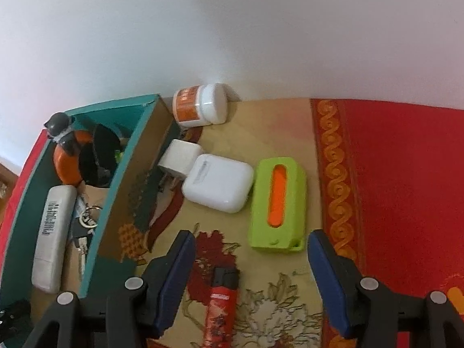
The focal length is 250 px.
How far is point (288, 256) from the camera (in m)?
0.17
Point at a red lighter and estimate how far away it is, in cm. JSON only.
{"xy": [220, 323], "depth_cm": 14.6}
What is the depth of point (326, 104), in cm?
22.6
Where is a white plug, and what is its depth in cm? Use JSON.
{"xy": [179, 157], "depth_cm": 21.5}
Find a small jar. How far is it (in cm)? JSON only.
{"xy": [200, 105], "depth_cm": 22.2}
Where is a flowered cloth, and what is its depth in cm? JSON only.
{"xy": [278, 303], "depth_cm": 15.6}
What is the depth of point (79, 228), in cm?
21.1
